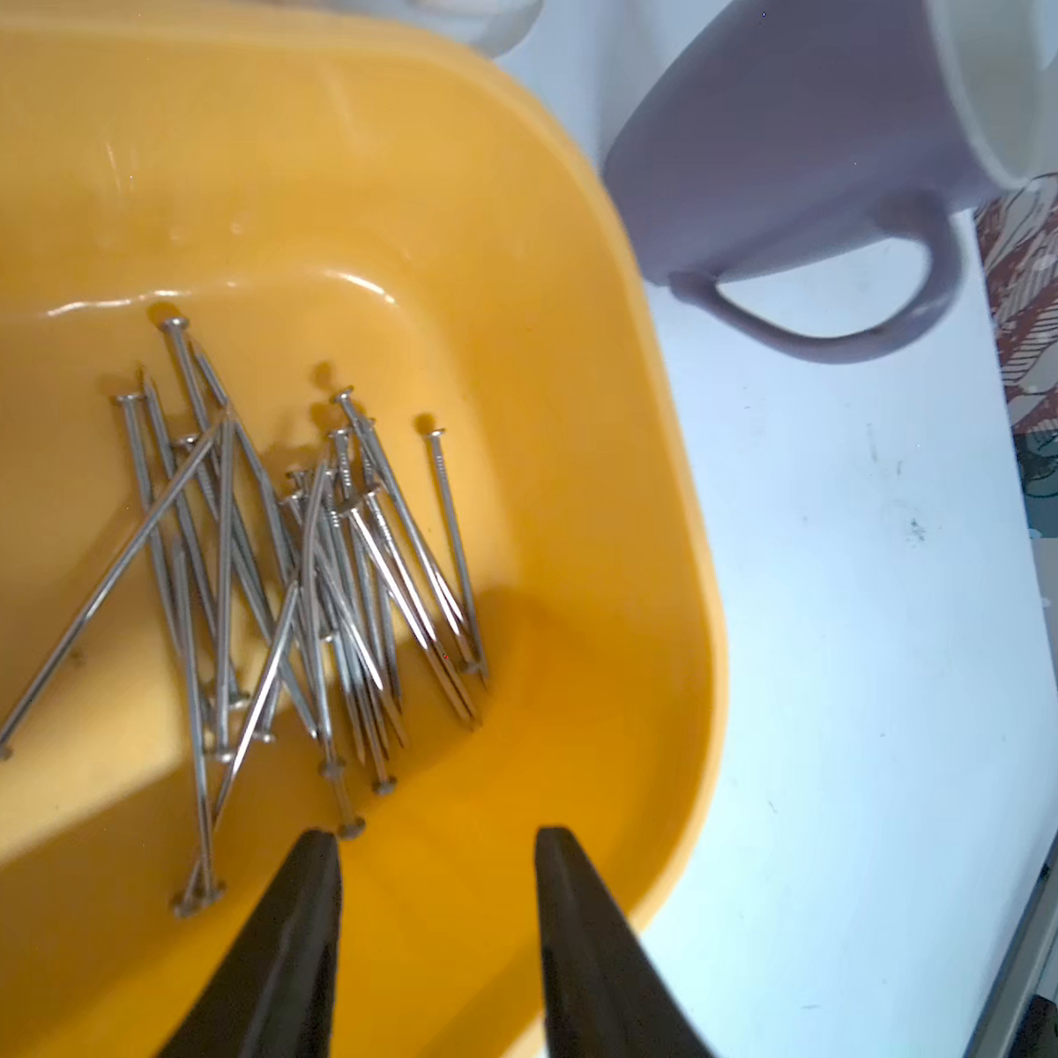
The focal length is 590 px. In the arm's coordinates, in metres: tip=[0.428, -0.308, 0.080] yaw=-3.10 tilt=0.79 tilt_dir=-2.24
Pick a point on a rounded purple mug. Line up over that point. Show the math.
Rounded purple mug: at (839, 119)
Going straight down, the gripper lands at: (307, 756)
Gap right in the image ≈ 0.107 m
Gap up in the image ≈ 0.151 m
Image right, in the arm's axes = (cos(yaw), sin(yaw)) = (cos(-3.10), sin(-3.10)) = (-0.999, -0.042)
Image up, in the arm's axes = (-sin(yaw), cos(yaw)) = (0.042, -0.999)
Move = gap right · image right + gap up · image up = 0.107 · (-0.999, -0.042) + 0.151 · (0.042, -0.999) = (-0.101, -0.155) m
New position = tip + move = (0.428, -0.308) + (-0.101, -0.155) = (0.327, -0.463) m
Distance to move = √((-0.101)² + (-0.155)²) = 0.185 m
Lined up before moving (within 0.02 m)? 0.185 ≥ 0.02, so no
